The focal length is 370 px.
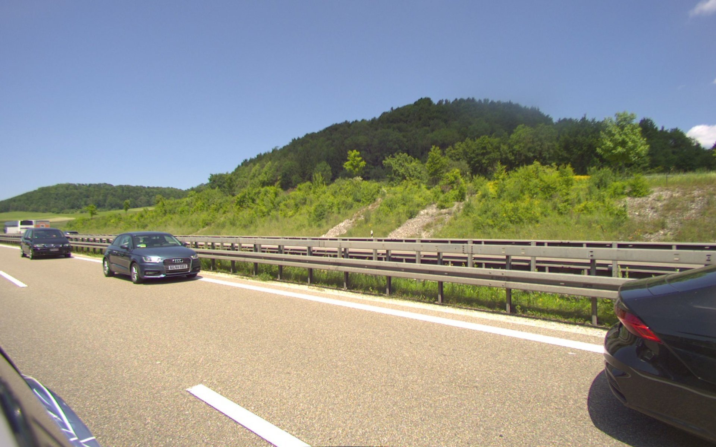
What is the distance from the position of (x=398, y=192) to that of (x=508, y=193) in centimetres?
1703

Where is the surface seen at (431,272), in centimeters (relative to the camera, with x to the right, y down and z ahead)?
(155, 96, 731)

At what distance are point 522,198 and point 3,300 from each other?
33.6 metres

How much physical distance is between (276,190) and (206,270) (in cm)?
4727

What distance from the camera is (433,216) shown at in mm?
37785

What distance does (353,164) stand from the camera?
179 ft

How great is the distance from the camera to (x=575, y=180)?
111 feet

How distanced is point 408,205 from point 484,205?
8563 millimetres

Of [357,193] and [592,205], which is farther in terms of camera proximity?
[357,193]

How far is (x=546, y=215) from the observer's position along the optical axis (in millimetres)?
29503

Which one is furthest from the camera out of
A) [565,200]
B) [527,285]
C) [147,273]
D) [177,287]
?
[565,200]

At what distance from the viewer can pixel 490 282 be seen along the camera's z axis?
21.1 ft

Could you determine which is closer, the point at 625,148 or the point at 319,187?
the point at 625,148

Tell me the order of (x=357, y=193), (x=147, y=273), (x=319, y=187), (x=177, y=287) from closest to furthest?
(x=177, y=287)
(x=147, y=273)
(x=357, y=193)
(x=319, y=187)

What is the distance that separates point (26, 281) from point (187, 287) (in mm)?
5593

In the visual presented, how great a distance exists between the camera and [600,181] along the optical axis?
103 feet

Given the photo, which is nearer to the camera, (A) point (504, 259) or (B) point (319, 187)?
(A) point (504, 259)

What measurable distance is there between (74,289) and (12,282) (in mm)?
3177

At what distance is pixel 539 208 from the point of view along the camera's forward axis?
31.4 meters

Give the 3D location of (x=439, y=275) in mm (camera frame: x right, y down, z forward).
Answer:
(1653, 992, 7080)

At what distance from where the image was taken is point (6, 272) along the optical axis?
45.1 ft

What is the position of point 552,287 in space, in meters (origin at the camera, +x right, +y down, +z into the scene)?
(3.11, 0.99, 5.78)

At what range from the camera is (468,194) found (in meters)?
40.4
